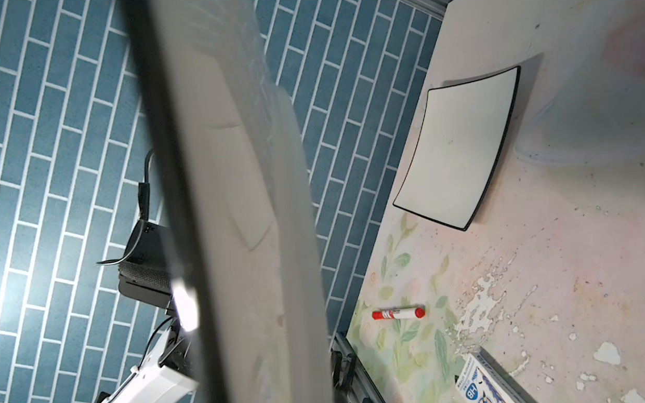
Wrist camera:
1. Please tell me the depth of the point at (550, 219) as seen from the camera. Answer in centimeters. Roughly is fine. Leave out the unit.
41
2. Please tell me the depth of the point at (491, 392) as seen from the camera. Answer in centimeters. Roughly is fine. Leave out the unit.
40
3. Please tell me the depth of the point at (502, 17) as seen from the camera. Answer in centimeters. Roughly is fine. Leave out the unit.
58
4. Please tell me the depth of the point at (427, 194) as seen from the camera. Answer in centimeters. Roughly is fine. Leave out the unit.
62
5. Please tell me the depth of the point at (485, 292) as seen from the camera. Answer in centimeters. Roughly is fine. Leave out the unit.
47
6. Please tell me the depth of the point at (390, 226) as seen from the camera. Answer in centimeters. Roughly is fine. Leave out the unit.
74
